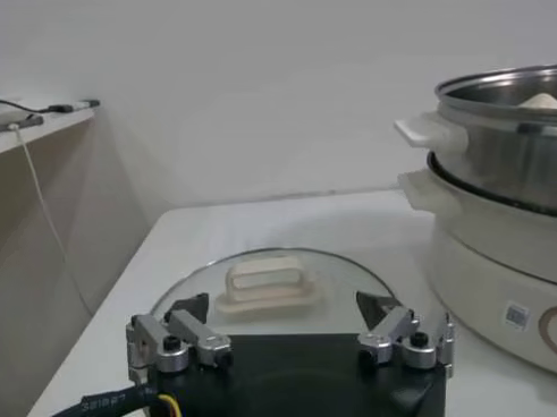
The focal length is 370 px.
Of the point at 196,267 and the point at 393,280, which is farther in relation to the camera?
the point at 196,267

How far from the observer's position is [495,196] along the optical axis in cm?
29.4

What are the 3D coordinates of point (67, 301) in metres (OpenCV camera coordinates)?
(-0.482, 0.213, 0.825)

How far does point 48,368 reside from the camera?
90.8cm

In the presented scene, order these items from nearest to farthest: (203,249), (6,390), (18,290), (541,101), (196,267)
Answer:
(541,101) < (196,267) < (203,249) < (18,290) < (6,390)

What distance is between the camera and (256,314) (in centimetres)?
41.4

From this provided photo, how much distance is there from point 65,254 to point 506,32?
0.915 m

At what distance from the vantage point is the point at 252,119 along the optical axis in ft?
2.205

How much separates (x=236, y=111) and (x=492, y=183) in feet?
1.541

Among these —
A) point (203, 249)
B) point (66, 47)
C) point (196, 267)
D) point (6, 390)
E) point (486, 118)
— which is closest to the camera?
point (486, 118)

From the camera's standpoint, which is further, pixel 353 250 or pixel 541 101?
pixel 353 250

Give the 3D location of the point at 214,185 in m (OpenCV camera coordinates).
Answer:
(-0.125, -0.045, 0.723)

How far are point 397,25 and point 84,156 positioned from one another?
605mm

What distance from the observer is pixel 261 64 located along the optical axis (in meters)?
0.634

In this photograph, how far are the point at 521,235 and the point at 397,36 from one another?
44.6cm

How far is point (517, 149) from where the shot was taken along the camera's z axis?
268mm

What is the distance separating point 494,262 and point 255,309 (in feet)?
0.790

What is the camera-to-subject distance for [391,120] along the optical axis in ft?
2.205

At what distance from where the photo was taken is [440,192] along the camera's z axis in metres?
0.342

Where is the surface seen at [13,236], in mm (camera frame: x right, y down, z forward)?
(-559, 58, 756)

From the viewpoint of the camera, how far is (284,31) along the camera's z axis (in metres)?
0.613

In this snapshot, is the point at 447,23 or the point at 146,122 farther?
the point at 146,122

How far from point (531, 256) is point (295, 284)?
21.1cm
